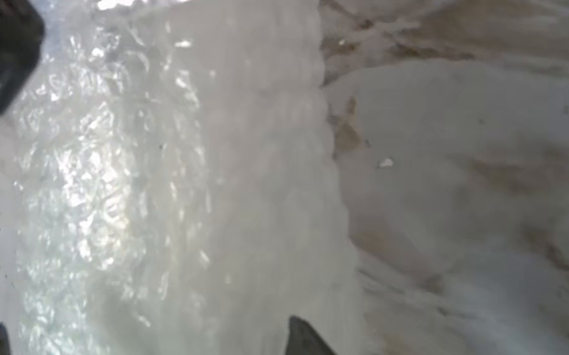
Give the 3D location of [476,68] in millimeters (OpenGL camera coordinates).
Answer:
(50, 29, -136)

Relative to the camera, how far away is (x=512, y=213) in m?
0.140

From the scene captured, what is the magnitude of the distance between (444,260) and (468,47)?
0.056 metres

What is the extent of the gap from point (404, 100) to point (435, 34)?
0.062 feet

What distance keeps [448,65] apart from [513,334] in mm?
68

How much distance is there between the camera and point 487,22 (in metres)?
0.134

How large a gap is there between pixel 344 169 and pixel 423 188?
0.021 m

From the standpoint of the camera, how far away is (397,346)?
0.501ft

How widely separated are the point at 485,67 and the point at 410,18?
23 mm

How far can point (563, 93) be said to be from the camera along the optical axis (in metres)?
0.133

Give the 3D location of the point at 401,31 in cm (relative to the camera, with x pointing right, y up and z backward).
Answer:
(3.3, 4.1, -13.9)

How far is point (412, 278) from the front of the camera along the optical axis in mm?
148

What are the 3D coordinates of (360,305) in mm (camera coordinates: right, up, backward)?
(20, -35, -154)

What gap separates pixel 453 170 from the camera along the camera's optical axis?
14.1 centimetres

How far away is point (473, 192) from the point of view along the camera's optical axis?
14.1cm

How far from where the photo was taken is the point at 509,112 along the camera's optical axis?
0.136 meters

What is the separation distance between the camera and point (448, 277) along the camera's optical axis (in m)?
0.146
